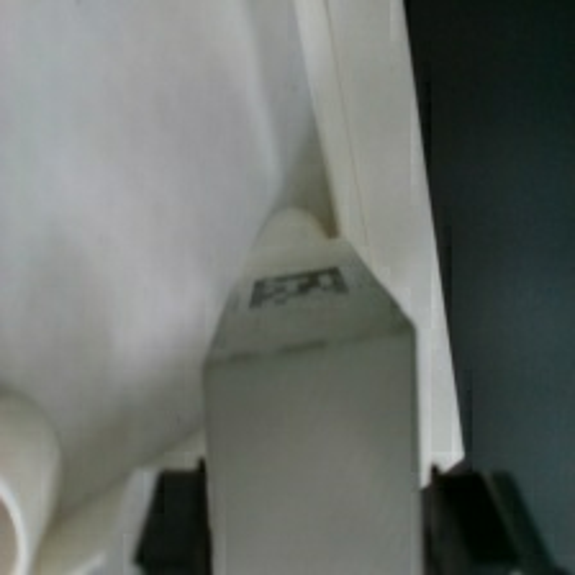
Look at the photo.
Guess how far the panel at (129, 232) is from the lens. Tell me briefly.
The panel at (129, 232) has a depth from the camera of 0.148 m.

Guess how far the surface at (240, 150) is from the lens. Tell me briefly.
The surface at (240, 150) has a depth from the camera of 0.146 m.

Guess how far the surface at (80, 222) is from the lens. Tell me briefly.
The surface at (80, 222) has a depth from the camera of 0.146 m.

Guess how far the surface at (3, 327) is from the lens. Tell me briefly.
The surface at (3, 327) has a depth from the camera of 0.150 m.

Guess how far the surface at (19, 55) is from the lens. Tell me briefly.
The surface at (19, 55) has a depth from the camera of 0.135 m.

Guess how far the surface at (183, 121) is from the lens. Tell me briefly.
The surface at (183, 121) has a depth from the camera of 0.142 m.

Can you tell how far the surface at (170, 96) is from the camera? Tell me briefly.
Relative to the camera, the surface at (170, 96) sits at a depth of 0.140 m.

